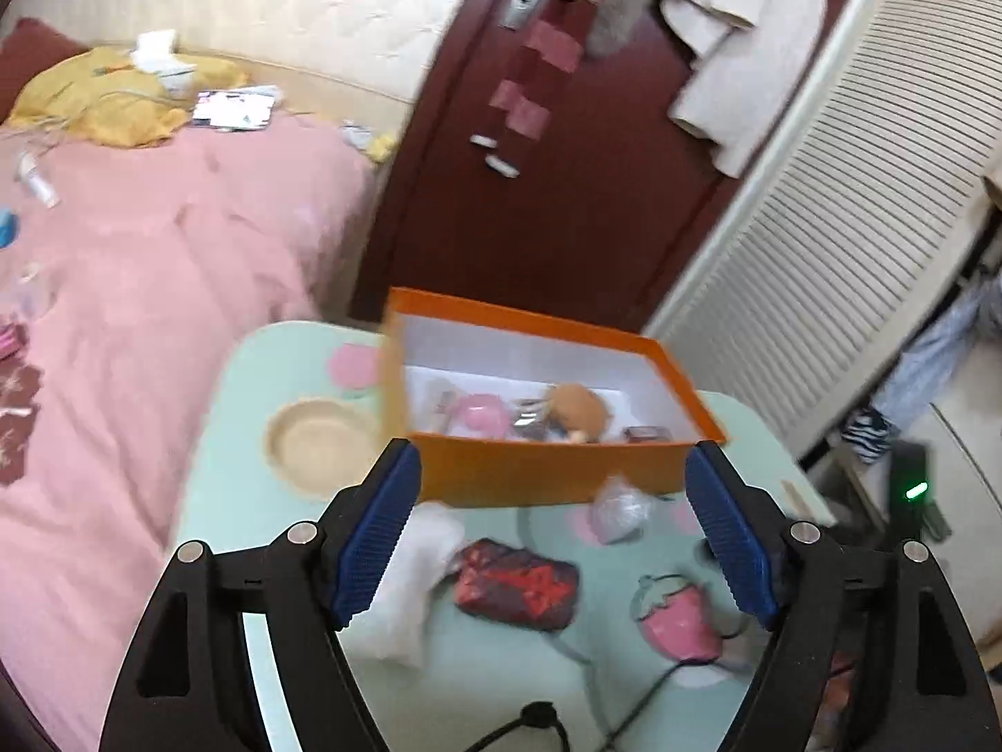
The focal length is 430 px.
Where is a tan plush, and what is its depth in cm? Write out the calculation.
Pixel: (574, 409)
Opposite edges: (561, 427), (595, 394)
Size in pixels = √((595 − 561)² + (427 − 394)²) = 47 px
True size ≈ 3.8 cm
Depth = focal length × true size ÷ size in pixels = 430 × 3.8 ÷ 47 = 34.8 cm
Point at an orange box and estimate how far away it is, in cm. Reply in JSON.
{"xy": [509, 353], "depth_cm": 33.9}
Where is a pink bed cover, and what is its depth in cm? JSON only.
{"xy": [190, 263], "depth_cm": 30.8}
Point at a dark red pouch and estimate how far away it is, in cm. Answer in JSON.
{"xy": [505, 584], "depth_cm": 17.9}
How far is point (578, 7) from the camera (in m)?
0.63
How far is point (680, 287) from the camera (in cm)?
114.2
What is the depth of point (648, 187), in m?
0.98
